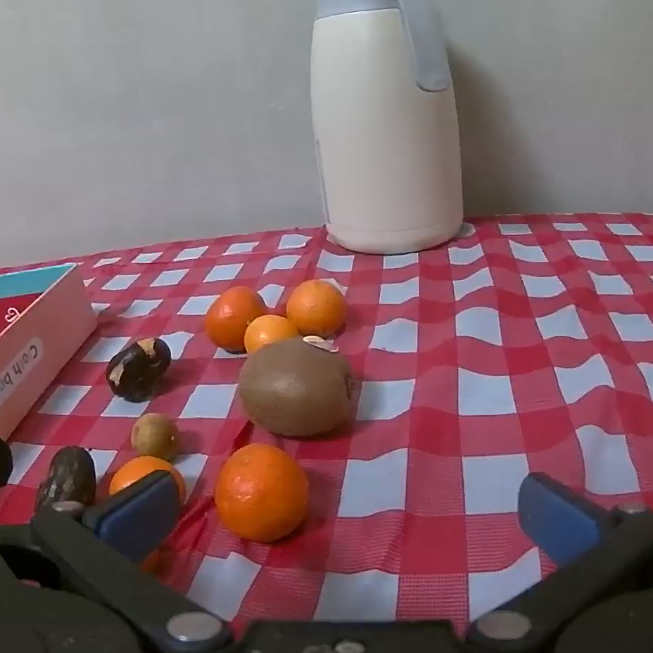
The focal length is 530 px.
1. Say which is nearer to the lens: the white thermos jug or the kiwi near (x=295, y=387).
the kiwi
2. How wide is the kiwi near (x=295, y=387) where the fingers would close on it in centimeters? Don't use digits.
six centimetres
